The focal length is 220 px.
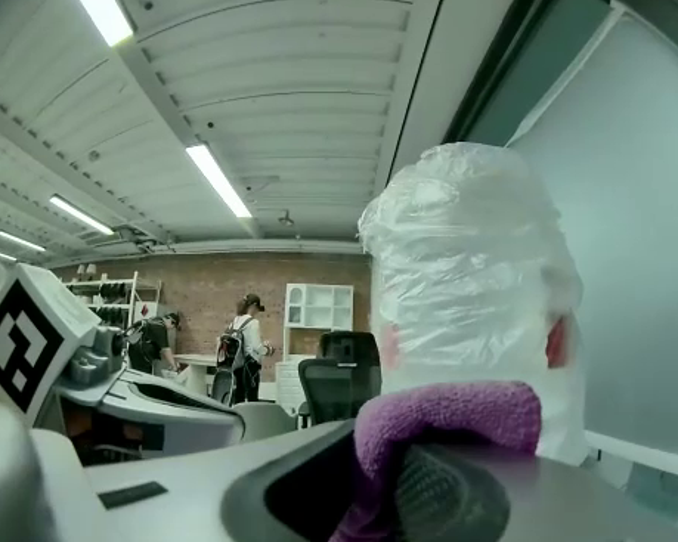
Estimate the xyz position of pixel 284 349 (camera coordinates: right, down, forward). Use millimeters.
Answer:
(-819, 1115, 3132)

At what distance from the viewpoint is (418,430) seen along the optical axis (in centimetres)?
6.2

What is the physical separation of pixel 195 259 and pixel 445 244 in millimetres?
4341

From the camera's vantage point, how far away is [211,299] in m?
3.479

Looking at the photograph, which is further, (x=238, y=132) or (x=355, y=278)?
(x=355, y=278)

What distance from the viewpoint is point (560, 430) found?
11.9 cm

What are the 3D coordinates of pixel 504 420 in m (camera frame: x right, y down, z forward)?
(0.055, 0.049, 0.052)

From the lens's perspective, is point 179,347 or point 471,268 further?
point 179,347

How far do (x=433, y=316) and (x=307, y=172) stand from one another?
2.563m

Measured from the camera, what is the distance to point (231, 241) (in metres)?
3.478

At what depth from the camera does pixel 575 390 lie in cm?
13.5

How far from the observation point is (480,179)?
186mm

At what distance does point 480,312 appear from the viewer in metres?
0.158

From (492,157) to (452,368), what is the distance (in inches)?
8.54

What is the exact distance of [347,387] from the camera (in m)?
1.045

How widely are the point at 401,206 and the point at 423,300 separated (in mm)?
110

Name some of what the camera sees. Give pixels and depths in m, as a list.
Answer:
- cloth (442, 415): 0.059 m

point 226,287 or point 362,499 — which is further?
point 226,287
